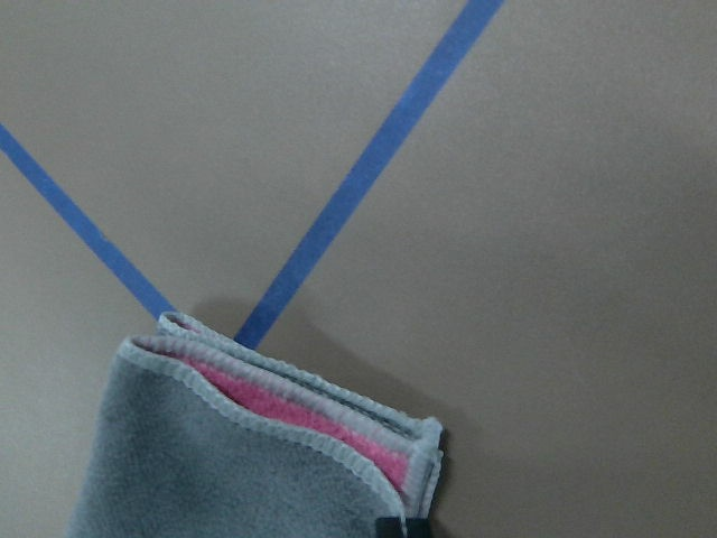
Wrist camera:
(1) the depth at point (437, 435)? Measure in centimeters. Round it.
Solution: 17 cm
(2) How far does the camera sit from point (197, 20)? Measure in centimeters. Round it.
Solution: 21 cm
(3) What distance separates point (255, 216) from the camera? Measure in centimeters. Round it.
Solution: 20 cm
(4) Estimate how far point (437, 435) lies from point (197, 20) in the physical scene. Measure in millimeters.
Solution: 186 mm
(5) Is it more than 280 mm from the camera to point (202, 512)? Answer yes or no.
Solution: No
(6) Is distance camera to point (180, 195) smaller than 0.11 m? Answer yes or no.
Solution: No
